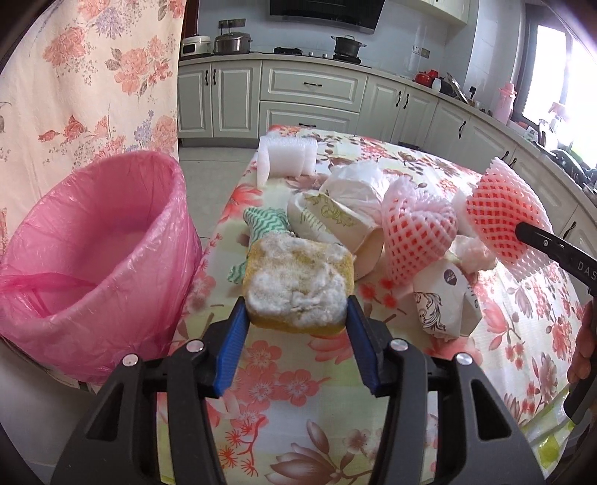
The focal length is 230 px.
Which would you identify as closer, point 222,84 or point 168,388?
point 168,388

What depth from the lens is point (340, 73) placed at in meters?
1.24

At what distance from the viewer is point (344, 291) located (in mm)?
121

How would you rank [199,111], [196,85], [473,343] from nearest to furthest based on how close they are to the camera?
1. [473,343]
2. [196,85]
3. [199,111]

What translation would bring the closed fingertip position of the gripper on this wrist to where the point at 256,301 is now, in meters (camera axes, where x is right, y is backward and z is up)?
(-0.020, 0.018, 0.007)

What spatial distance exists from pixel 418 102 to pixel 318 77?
761 millimetres

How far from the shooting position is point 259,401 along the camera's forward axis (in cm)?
13.5

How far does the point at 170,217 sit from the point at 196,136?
6.210 ft

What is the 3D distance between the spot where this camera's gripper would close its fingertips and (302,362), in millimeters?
60

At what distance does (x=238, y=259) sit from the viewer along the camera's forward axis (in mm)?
218

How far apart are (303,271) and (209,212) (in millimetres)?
1156

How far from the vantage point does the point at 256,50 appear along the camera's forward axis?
140.4 centimetres

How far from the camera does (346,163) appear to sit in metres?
0.38

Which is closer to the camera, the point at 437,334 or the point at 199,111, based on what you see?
the point at 437,334

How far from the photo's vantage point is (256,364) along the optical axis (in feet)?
0.51

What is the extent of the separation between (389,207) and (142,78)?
556mm

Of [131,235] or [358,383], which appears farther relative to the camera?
[131,235]

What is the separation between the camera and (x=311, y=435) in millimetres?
120

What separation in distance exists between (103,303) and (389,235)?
20.8 centimetres

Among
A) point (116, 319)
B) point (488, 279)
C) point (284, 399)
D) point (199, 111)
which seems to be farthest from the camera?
point (199, 111)

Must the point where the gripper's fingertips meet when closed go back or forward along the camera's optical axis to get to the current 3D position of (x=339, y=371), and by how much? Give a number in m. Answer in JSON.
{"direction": "forward", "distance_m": 0.025}

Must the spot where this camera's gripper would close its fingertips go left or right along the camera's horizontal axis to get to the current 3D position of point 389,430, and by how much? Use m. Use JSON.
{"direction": "right", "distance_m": 0.024}

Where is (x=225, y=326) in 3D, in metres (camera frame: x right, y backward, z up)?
(-0.030, -0.090, -0.034)

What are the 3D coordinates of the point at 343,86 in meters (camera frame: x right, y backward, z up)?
(0.324, -1.302, 1.109)

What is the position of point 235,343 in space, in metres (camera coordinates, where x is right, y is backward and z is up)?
(-0.027, -0.091, -0.042)

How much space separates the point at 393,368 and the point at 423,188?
1.231ft

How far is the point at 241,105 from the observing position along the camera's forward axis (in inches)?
56.91
